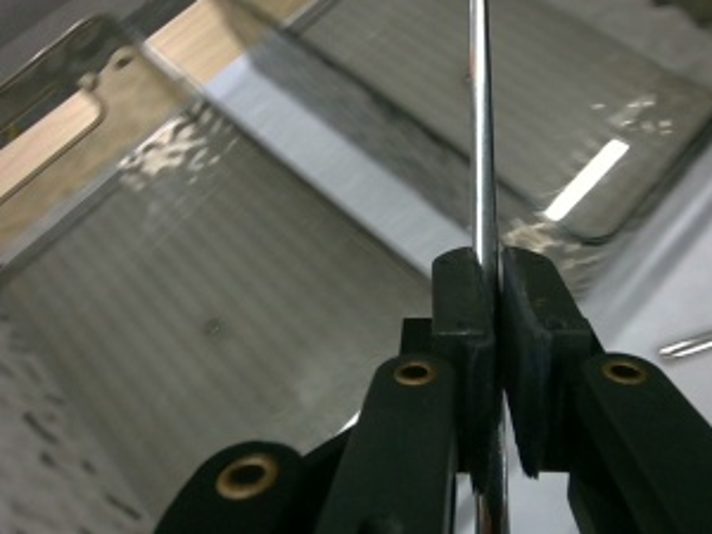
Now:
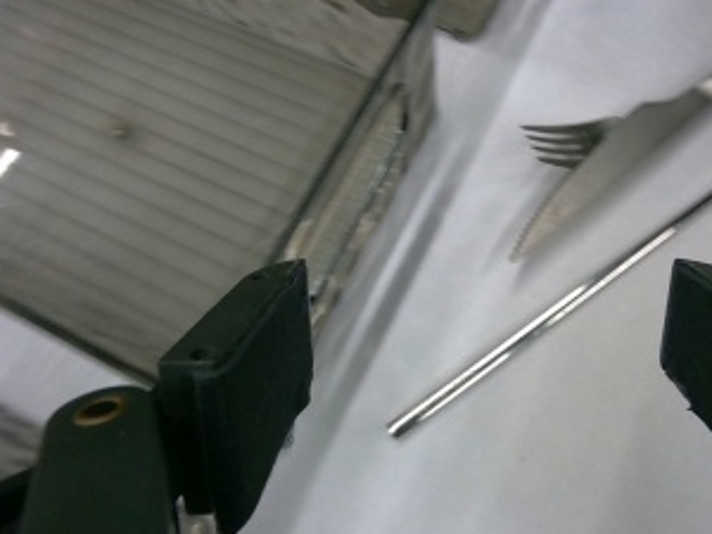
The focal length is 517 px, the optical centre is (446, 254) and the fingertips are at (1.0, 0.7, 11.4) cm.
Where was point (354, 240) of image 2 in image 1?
[647, 203]
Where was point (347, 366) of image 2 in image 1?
[629, 296]
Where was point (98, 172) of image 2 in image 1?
[445, 102]
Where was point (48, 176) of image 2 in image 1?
[402, 98]
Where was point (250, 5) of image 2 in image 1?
[598, 1]
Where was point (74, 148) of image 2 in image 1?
[429, 81]
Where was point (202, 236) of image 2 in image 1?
[518, 170]
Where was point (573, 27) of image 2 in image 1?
out of view
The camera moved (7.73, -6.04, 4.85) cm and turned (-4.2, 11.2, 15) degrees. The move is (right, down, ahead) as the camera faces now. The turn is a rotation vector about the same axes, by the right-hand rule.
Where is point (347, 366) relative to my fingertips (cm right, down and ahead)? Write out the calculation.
In image 1: (629, 296)
Lens distortion: small
Corrected for the turn = (629, 296) rotated by (4.2, -11.2, -15) degrees = (522, 224)
Shift in x = 522 − 347 = 175 px
Pixels from centre = 522 − 446 = 76 px
Depth = (focal length × move right − pixels from centre × move ahead) / shift = (517 × 7.73 − 76 × 4.85) / 175 = (3996.41 − 368.6) / 175 = 3627.81 / 175 = 20.7 cm
Right of the camera = (x − centre x) × depth / focal length = (347 − 446) × 20.7 / 517 = -4.0 cm
Down from the camera = (y − centre y) × depth / focal length = (366 − 254) × 20.7 / 517 = 4.5 cm
From the fingertips = (right, down, depth) − fingertips = (-4.0, 4.5, 20.7) − (1.0, 0.7, 11.4) = (-5.0, 3.8, 9.3) cm
Between the fingers? no
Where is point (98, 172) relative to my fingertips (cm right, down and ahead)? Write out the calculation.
In image 1: (445, 102)
Lens distortion: small
Corrected for the turn = (445, 102) rotated by (4.2, -11.2, -15) degrees = (295, 75)
Shift in x = 295 − 98 = 197 px
Pixels from centre = 295 − 446 = -151 px
Depth = (focal length × move right − pixels from centre × move ahead) / shift = (517 × 7.73 − (-151) × 4.85) / 197 = (3996.41 − (-732.35)) / 197 = 4728.76 / 197 = 24.0 cm
Right of the camera ≈ -16.3 cm
Down from the camera ≈ -3.9 cm
From the fingertips = (right, down, depth) − fingertips = (-16.3, -3.9, 24.0) − (1.0, 0.7, 11.4) = (-17.3, -4.6, 12.6) cm
Between the fingers? no
